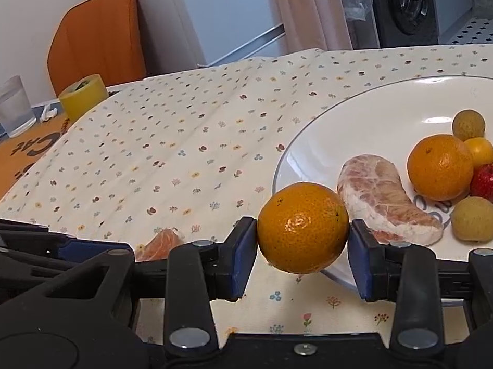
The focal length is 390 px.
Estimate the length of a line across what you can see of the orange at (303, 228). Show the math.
True size ≈ 3.3 cm
Edges: (303, 182), (303, 273)
Apparent size = 273 − 182 = 91 px
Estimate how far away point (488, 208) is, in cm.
19.2
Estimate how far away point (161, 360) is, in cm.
5.1
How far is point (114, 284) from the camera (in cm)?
7.1
